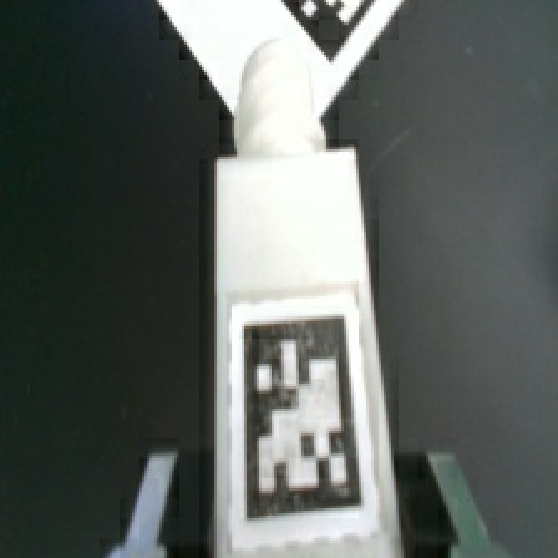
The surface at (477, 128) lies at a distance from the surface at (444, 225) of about 4 cm.
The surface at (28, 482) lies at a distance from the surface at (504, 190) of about 23 cm.
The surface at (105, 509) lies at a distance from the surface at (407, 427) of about 13 cm.
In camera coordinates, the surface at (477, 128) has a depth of 20 cm.
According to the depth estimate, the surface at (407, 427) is 17 cm from the camera.
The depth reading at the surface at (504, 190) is 19 cm.
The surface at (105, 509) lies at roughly 17 cm from the camera.
